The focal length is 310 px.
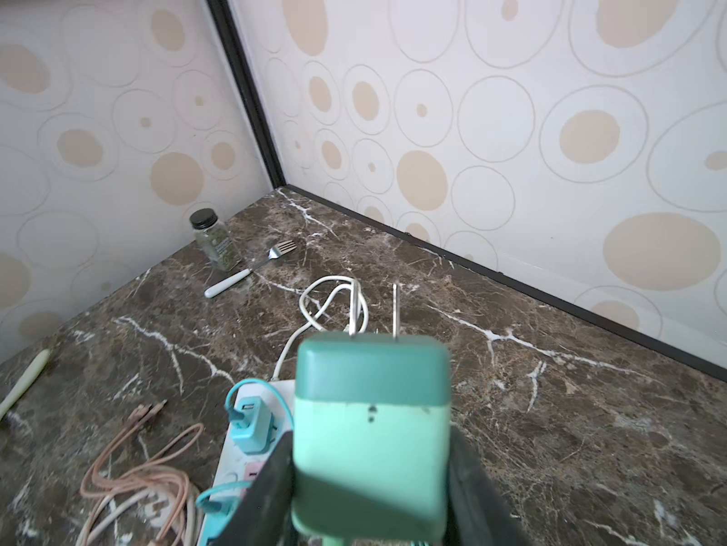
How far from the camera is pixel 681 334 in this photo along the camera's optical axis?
0.388 metres

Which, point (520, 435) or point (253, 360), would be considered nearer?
point (520, 435)

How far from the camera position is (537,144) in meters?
0.383

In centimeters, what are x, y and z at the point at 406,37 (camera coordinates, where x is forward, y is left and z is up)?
(41.4, -5.9, 30.2)

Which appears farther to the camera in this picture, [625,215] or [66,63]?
[66,63]

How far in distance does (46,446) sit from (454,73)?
69.9cm

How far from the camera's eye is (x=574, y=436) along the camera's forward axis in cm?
32.9

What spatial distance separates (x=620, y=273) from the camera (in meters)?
0.401

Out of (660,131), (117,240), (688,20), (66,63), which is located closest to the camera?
(688,20)

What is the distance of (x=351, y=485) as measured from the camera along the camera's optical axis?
0.077m

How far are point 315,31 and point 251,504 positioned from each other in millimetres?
611

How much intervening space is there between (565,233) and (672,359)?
7.38 inches

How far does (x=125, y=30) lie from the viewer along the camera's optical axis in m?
0.518

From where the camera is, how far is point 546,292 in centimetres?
48.1

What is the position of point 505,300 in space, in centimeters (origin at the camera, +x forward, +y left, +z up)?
(45.9, -21.6, -3.8)

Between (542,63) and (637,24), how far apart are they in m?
0.080

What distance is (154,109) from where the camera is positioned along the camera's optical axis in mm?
589
